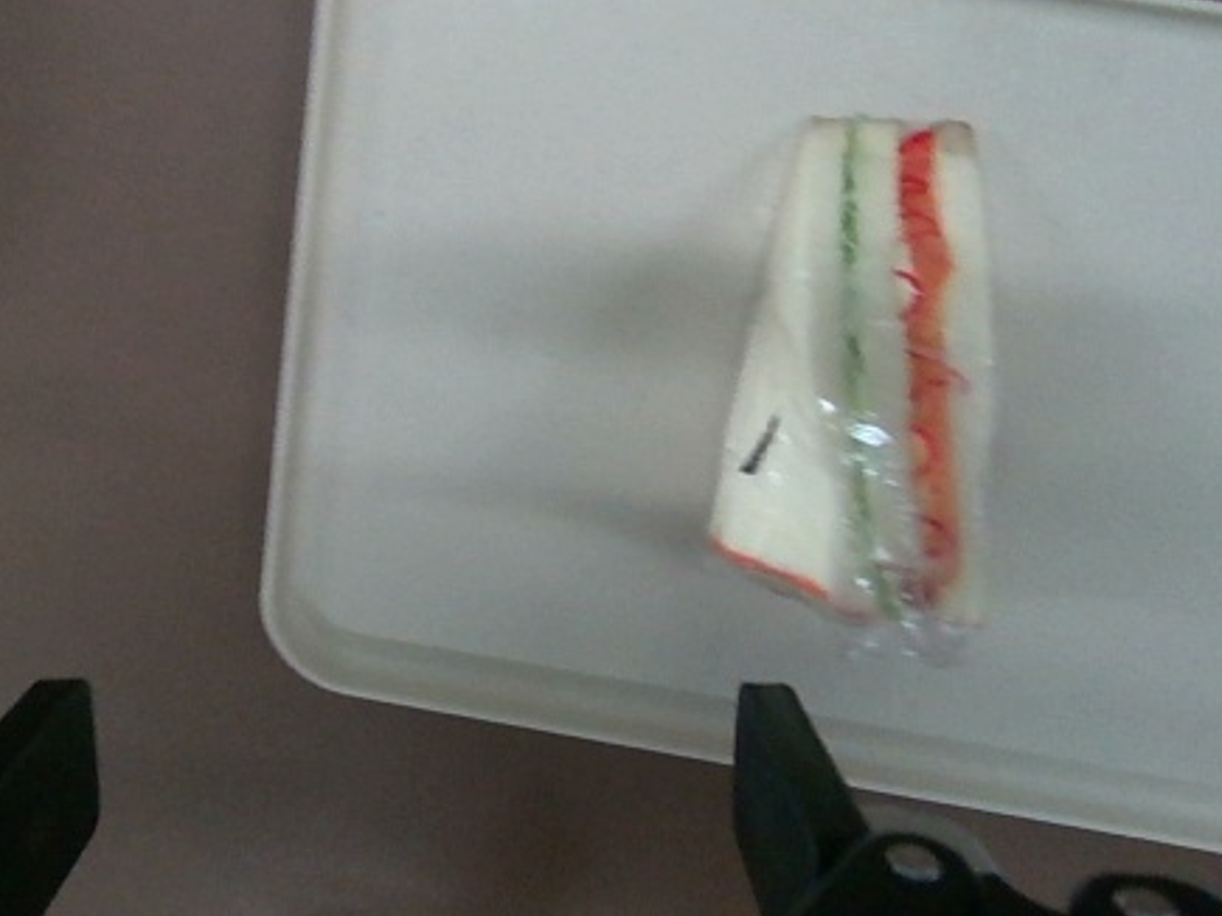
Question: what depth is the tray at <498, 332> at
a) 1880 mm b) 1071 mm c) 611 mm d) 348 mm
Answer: d

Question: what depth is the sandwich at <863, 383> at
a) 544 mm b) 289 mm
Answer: b

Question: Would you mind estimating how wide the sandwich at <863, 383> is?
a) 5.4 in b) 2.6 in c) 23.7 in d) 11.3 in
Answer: b

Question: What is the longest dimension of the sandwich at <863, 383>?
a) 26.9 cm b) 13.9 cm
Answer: b

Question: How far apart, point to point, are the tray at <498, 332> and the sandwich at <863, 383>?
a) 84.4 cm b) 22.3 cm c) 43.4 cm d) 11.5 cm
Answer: d

